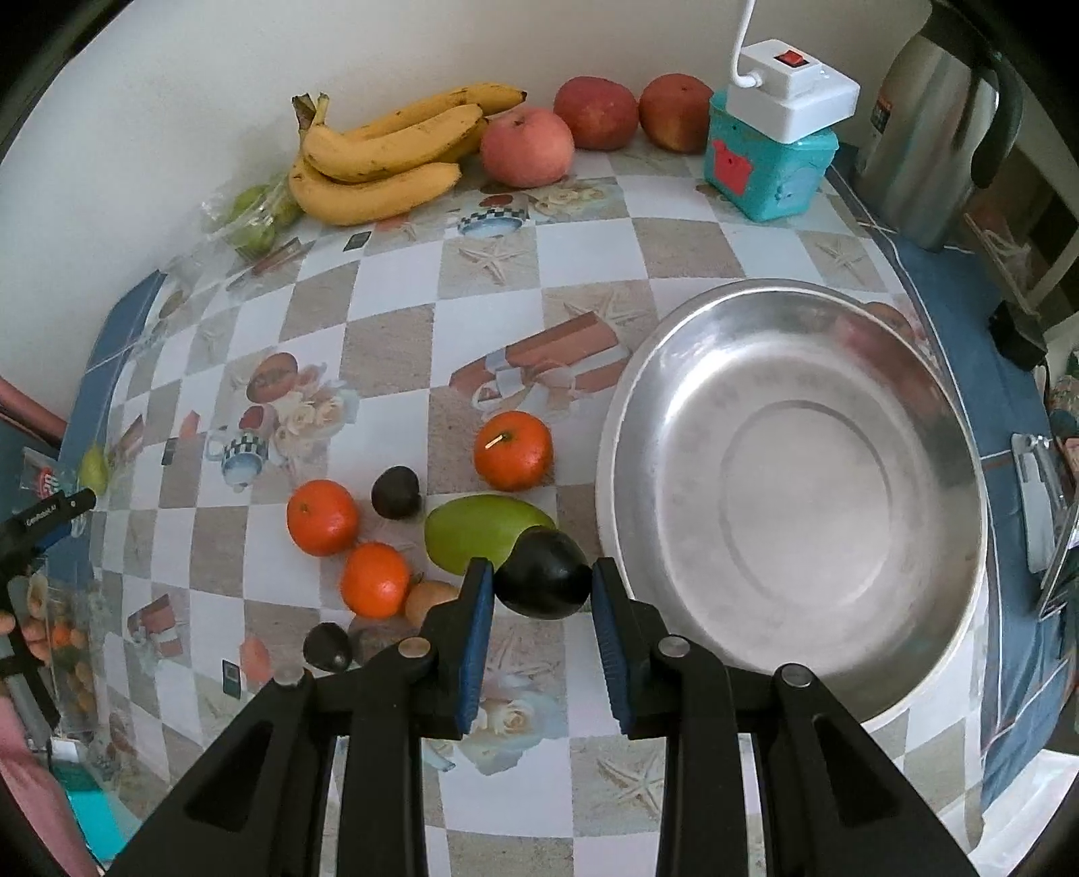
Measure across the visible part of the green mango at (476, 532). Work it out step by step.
Real size: about 5.7 cm
Edges: (425, 542), (551, 519)
Size in the image = sqrt((551 - 425)^2 + (542 - 519)^2) = 128 px
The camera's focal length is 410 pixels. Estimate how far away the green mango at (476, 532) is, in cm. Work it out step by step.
Depth = focal length * real size / size in the image = 410 * 5.7 / 128 = 18.3 cm
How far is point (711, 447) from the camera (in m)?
0.20
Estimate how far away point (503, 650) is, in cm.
18.3
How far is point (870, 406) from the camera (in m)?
0.19
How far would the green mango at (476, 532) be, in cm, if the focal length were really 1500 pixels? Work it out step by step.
Depth = focal length * real size / size in the image = 1500 * 5.7 / 128 = 66.8 cm
